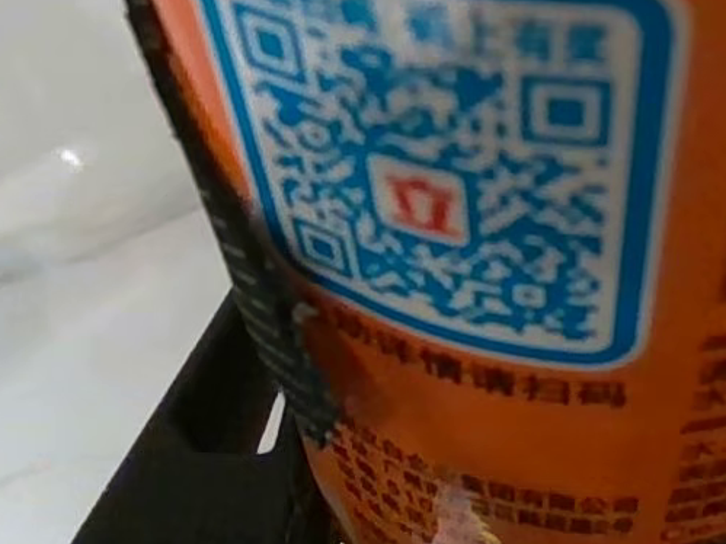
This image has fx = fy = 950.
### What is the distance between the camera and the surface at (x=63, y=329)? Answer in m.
0.472

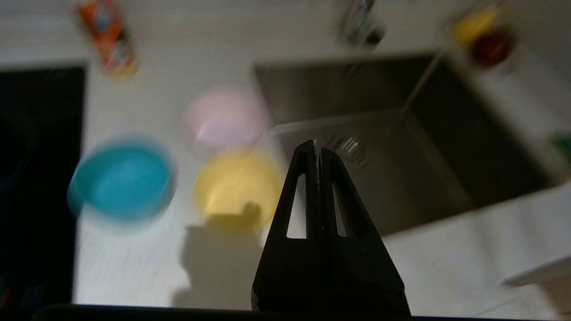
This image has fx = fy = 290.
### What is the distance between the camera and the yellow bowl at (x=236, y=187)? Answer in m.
0.439

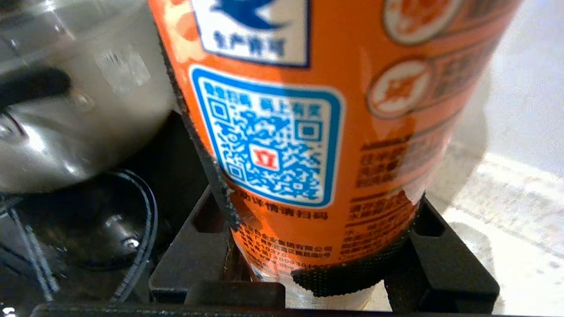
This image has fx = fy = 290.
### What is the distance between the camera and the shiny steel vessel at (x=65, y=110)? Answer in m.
0.221

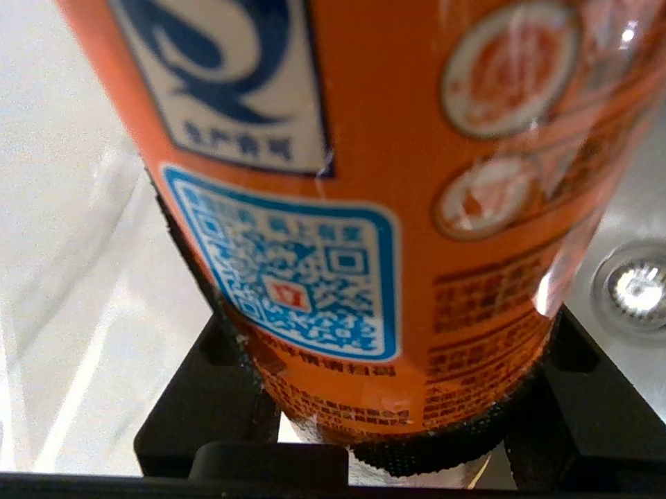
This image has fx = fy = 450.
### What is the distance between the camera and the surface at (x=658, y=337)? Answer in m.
0.479

